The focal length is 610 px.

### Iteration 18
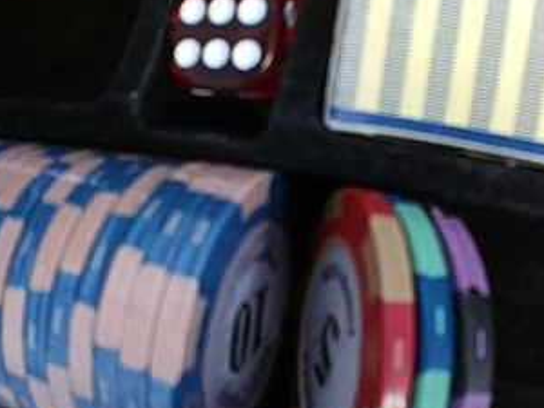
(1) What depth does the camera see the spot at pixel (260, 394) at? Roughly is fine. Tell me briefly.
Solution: 8 cm, roughly.

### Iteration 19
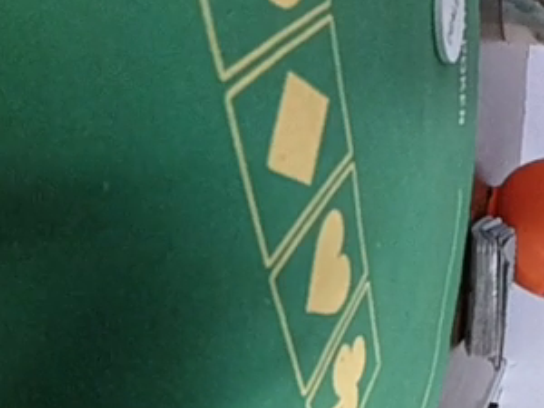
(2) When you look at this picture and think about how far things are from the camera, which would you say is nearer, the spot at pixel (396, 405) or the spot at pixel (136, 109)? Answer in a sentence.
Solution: The spot at pixel (136, 109) sits closer.
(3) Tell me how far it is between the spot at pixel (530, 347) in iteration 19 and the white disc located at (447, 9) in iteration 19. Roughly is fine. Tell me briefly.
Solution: About 60 cm, straight-line.

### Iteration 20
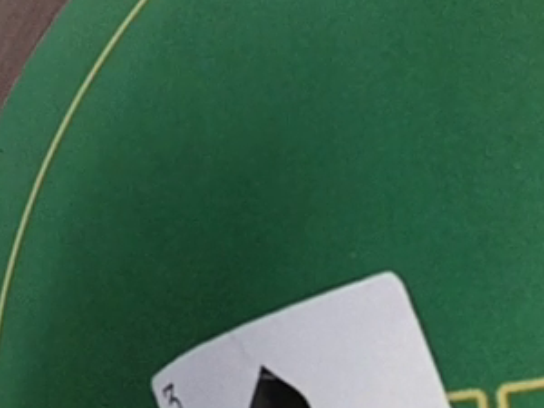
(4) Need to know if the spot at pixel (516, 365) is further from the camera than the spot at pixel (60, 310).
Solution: No
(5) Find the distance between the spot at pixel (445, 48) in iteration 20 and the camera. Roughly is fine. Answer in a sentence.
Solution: I'd say 13 cm.
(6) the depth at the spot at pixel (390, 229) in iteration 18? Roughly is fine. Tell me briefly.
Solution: 6 cm, roughly.
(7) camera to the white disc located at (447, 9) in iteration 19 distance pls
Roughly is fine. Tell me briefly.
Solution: Estimated at 25 cm.
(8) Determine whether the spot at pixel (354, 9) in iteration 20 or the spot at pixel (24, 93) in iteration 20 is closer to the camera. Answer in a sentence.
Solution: The spot at pixel (354, 9) in iteration 20 is nearer.
